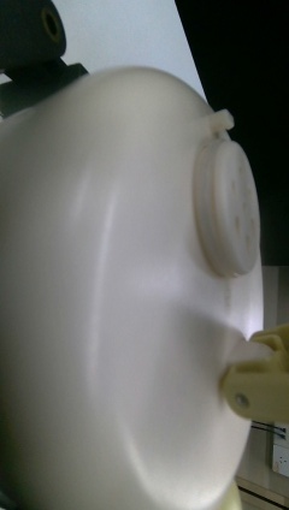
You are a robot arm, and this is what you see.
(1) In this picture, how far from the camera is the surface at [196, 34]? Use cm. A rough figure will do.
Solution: 69
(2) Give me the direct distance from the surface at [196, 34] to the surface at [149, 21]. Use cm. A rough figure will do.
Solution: 58
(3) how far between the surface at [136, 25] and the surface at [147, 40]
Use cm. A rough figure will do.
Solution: 2
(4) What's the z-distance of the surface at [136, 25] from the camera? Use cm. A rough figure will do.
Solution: 24
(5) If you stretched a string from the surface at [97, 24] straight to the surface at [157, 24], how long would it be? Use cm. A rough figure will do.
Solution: 11
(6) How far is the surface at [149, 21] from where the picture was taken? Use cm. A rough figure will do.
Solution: 26
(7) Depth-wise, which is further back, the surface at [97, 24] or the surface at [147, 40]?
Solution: surface at [147, 40]
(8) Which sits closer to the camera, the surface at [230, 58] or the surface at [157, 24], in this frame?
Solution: surface at [157, 24]
